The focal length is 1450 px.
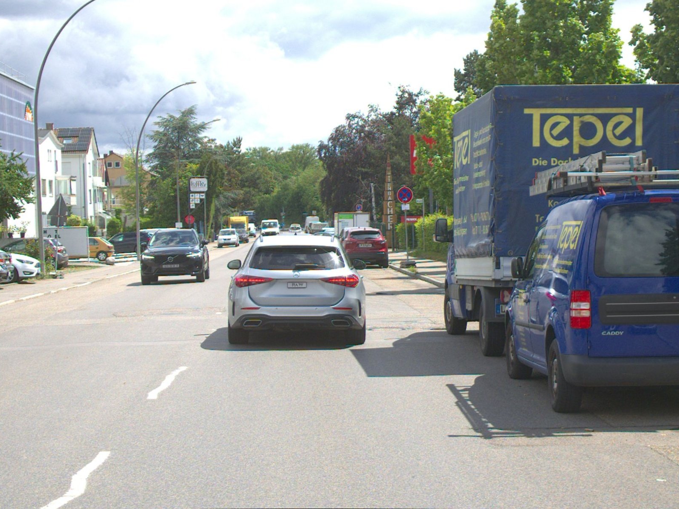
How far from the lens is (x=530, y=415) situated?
39.3 feet

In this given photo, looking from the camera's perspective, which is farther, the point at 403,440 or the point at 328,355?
the point at 328,355

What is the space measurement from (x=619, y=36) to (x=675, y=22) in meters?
6.02

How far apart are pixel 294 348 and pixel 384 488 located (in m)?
10.1

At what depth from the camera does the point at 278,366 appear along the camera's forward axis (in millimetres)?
16152

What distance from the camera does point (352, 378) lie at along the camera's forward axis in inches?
584

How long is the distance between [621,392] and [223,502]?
4805 mm

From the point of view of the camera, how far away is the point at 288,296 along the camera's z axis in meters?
18.0

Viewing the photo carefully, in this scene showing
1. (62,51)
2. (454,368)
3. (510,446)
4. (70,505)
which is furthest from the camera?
(62,51)

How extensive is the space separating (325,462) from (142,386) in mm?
5122

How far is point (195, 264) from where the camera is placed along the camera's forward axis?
43.4 metres

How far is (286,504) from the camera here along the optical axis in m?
8.19

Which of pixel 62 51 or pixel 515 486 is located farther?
pixel 62 51

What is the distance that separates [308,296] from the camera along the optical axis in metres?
18.0

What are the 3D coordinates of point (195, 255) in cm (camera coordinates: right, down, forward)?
(-433, 2, 4381)

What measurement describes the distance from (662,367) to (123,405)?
4.62 meters

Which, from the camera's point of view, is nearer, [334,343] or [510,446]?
[510,446]

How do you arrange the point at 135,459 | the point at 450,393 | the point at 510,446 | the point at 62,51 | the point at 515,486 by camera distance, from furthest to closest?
the point at 62,51 > the point at 450,393 > the point at 510,446 > the point at 135,459 > the point at 515,486

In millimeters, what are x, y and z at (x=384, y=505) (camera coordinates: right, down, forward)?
(252, 1394, 8121)

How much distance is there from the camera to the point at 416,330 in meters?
22.4

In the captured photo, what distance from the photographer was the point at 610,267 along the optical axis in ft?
37.5

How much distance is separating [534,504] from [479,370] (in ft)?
24.6

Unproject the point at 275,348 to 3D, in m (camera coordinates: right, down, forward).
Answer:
(-0.83, 1.21, 18.84)
